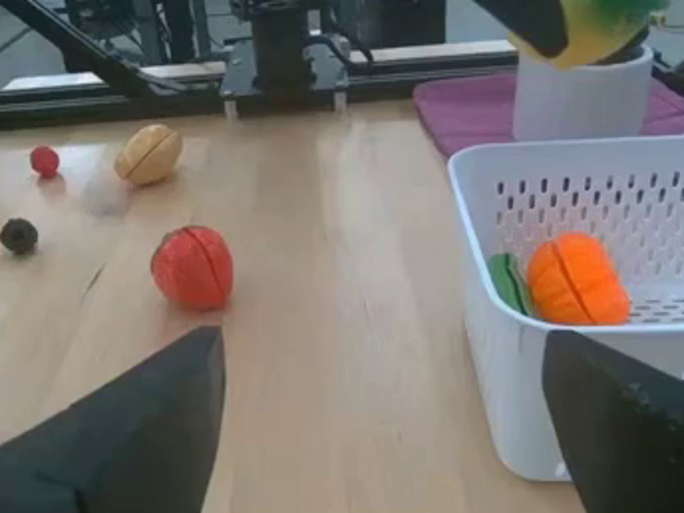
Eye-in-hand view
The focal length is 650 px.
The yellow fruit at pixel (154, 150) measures 3.9 cm across.
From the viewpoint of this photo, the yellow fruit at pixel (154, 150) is 50.3 cm away.
